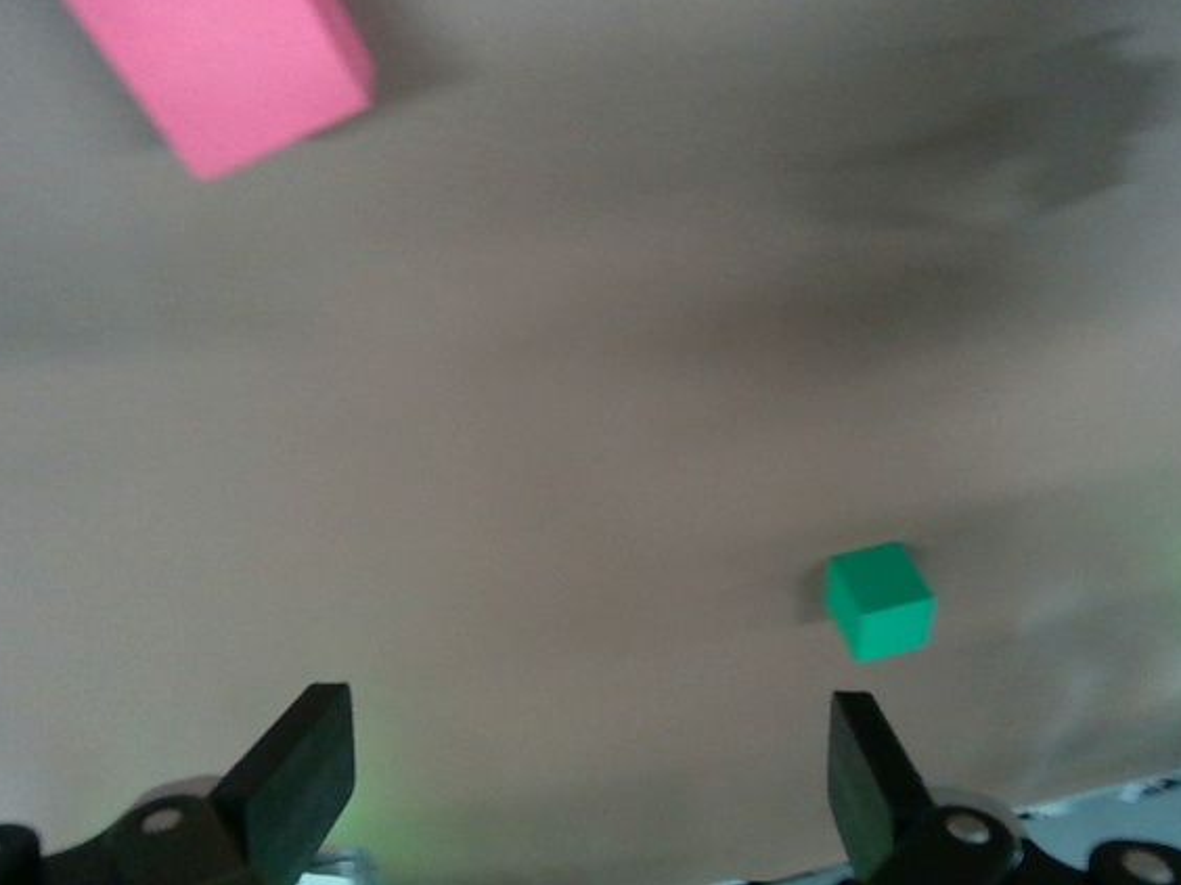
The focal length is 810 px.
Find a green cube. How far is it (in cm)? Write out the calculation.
Location: (882, 599)
Edges: (865, 549), (894, 656)
Apparent span = sqrt((894 - 865)^2 + (656 - 549)^2) = 111 px
Physical span ≈ 7.0 cm
Depth = focal length * physical span / apparent span = 810 * 7.0 / 111 = 51.1 cm
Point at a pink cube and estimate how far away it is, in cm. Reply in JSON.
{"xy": [220, 40], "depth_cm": 23.1}
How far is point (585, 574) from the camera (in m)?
0.483
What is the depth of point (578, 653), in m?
0.526
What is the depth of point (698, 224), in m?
0.366
